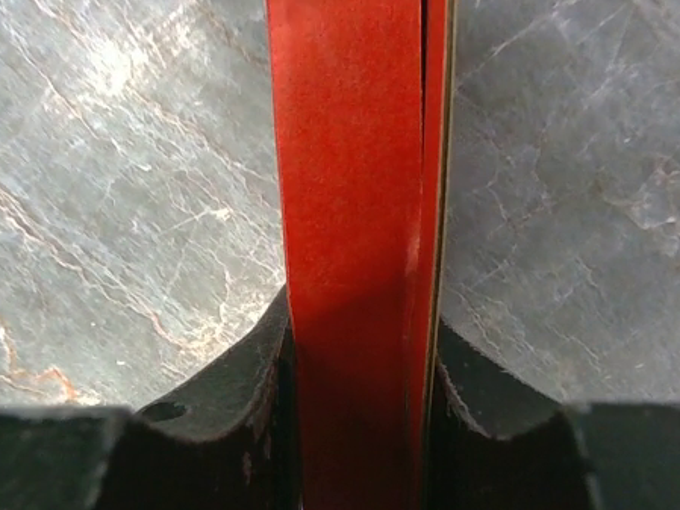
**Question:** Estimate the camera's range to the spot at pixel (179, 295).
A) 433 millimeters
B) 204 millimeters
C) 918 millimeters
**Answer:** B

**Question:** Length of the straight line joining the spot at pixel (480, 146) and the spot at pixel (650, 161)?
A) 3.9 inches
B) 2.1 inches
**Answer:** B

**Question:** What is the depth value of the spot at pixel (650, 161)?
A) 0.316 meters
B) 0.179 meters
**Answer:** B

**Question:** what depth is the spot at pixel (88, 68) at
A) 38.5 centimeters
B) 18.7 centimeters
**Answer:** B

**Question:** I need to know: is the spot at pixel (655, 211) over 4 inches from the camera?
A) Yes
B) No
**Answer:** A

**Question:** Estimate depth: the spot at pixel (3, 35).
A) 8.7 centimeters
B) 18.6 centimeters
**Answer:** B

